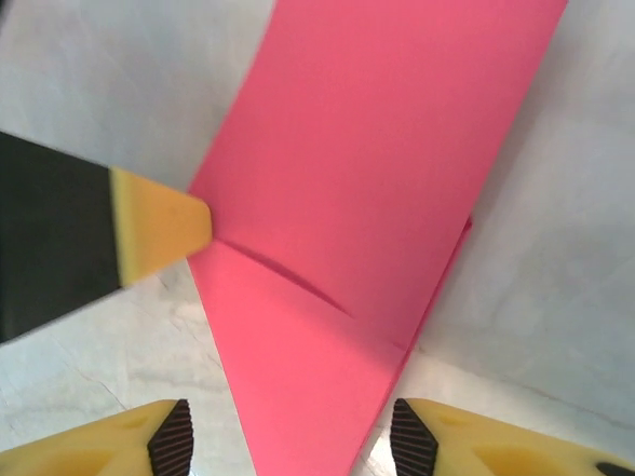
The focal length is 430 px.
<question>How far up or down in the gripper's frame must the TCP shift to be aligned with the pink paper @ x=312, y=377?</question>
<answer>Go 1.2 inches down.</answer>
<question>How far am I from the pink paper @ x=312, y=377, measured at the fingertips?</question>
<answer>Around 2.3 inches to the pink paper @ x=312, y=377.</answer>
